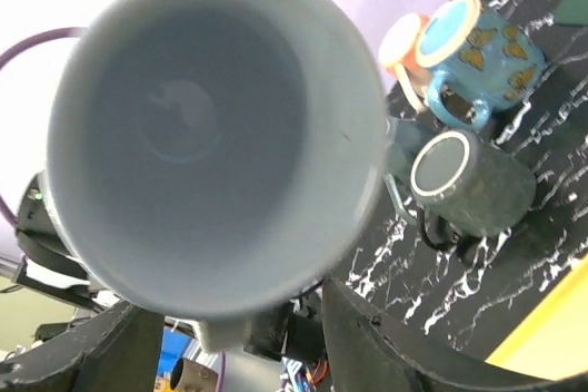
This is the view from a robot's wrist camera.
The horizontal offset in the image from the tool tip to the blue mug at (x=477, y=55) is 244 millimetres right.
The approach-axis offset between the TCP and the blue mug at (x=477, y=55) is 347 millimetres.
